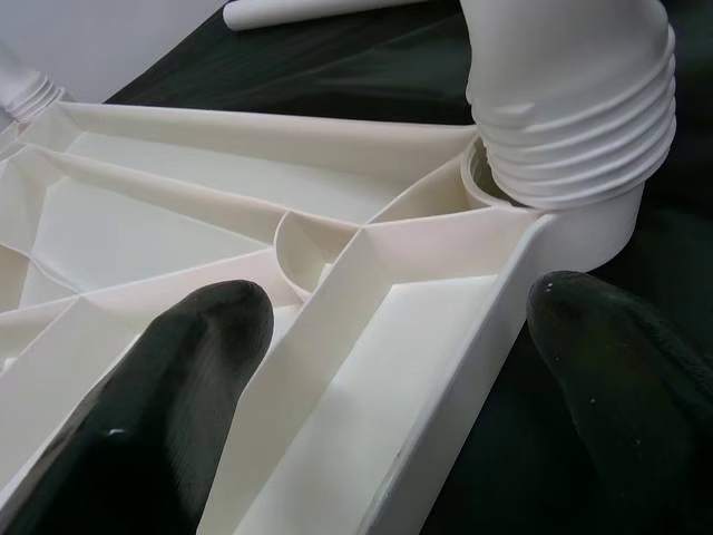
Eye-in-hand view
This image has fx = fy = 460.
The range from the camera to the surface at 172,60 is 49 cm.
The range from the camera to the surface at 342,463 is 13 cm.
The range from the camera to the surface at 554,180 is 12 cm.
